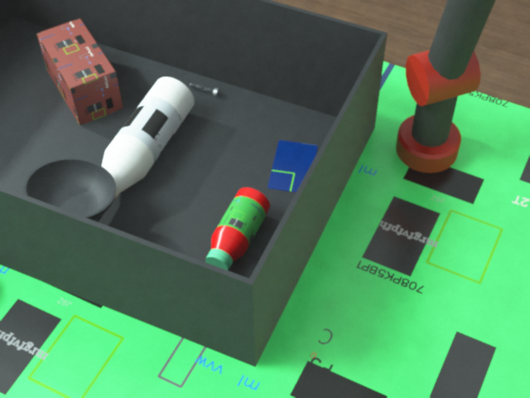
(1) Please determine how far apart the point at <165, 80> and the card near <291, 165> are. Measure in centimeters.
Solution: 20.6 centimeters
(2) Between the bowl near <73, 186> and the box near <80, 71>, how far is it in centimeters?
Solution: 18.3 centimeters
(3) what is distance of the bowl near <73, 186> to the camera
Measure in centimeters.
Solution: 105.7 centimeters
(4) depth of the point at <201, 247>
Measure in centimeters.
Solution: 106.0 centimeters
